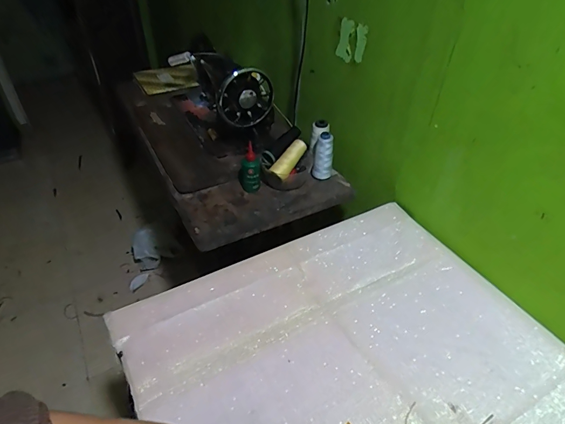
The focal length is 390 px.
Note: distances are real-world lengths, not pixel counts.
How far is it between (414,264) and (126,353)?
1.686 ft

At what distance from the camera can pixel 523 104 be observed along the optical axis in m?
0.549

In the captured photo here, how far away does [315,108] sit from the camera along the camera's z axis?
38.84 inches

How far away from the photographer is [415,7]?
66.4 cm

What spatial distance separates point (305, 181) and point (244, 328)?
15.68 inches

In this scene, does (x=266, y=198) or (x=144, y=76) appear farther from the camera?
(x=144, y=76)

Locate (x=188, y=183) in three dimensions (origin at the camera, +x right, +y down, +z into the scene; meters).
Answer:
(-0.215, -0.066, 0.884)

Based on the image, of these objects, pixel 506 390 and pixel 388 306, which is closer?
pixel 506 390

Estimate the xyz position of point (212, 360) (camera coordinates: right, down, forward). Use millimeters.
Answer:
(-107, 223, 585)

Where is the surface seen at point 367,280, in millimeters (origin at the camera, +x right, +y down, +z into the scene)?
(152, 121, 697)

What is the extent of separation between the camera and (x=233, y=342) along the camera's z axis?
0.606m

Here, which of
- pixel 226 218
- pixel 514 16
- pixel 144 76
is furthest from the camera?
pixel 144 76

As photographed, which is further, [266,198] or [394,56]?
[266,198]

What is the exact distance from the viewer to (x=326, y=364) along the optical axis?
0.581 meters

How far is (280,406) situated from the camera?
53.5cm

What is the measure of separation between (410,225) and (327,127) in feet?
0.950

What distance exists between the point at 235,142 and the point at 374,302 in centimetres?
51.7

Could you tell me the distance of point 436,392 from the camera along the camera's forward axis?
21.75 inches

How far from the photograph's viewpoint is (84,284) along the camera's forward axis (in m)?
1.520

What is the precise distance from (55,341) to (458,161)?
4.834ft

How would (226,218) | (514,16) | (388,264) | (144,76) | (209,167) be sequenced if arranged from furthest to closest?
(144,76) > (209,167) > (226,218) > (388,264) > (514,16)

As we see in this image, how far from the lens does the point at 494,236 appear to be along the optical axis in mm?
670

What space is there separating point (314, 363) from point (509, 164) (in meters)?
0.423
